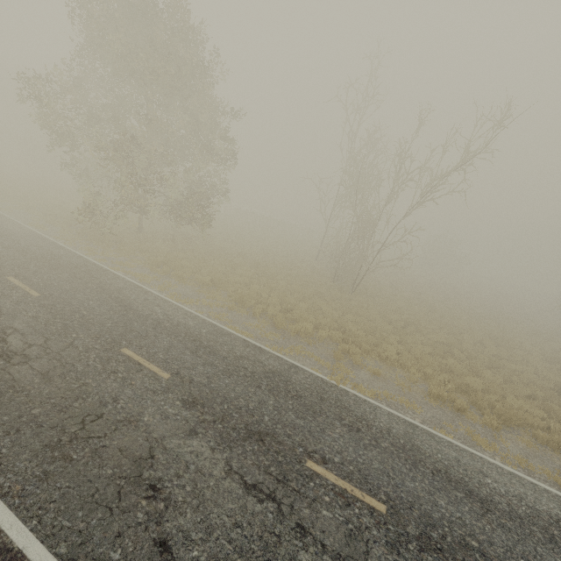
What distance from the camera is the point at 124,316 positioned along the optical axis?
971 centimetres

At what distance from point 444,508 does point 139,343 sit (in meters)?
8.81

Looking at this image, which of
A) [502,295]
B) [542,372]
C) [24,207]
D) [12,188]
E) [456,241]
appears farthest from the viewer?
[456,241]

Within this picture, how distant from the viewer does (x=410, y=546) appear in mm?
5207

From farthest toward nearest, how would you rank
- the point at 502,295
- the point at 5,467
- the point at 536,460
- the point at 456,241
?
the point at 456,241 > the point at 502,295 > the point at 536,460 > the point at 5,467

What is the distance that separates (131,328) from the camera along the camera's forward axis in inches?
361

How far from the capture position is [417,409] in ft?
31.9

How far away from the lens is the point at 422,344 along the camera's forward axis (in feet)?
51.4

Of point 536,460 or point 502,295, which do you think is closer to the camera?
point 536,460

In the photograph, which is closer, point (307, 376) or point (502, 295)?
point (307, 376)

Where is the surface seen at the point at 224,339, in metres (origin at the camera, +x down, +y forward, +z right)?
(2.14, 10.16, -2.02)

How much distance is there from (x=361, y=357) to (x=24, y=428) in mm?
10889

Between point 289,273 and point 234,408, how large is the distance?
14.6m

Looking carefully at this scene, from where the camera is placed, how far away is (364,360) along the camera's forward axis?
39.3 ft

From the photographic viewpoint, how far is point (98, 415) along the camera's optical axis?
5984 millimetres

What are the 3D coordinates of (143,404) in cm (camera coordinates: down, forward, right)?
(289, 654, -320)

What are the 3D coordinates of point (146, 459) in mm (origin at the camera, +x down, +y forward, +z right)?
(3457, 5410, -2578)

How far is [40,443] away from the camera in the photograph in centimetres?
520

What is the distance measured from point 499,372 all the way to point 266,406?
13.9 m

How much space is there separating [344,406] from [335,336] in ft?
16.0

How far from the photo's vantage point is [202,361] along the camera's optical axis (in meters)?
8.57

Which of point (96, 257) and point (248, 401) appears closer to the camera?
point (248, 401)
